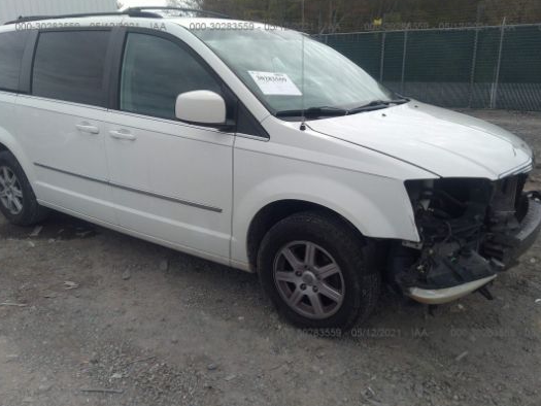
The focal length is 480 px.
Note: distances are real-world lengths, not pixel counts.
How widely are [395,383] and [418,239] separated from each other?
2.64 feet

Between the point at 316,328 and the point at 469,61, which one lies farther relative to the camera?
the point at 469,61

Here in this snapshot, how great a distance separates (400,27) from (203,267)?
82.5 feet

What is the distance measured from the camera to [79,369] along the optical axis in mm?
2717

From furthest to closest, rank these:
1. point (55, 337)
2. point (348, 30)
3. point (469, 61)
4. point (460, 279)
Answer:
point (348, 30) > point (469, 61) > point (55, 337) > point (460, 279)

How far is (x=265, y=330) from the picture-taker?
121 inches

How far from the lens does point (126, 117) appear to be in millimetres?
3469

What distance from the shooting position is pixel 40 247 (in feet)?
14.5

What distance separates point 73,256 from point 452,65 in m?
12.8

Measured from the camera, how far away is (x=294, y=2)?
25893 mm

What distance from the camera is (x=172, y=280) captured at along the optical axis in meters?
3.72

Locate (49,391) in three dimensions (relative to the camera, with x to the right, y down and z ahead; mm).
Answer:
(-1172, 1000, 2543)

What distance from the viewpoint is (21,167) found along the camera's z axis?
4.47 meters

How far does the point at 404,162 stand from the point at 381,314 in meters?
1.20

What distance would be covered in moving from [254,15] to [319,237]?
85.4 ft

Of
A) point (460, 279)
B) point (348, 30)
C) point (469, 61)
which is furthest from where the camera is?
point (348, 30)

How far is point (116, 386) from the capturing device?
257 centimetres

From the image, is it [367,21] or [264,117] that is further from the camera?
[367,21]

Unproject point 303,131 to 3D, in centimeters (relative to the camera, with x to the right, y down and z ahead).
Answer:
(19, -41, 274)

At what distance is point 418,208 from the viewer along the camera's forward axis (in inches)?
100.0

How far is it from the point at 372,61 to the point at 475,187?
538 inches

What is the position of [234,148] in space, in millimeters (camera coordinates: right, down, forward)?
(-221, -332, 2952)
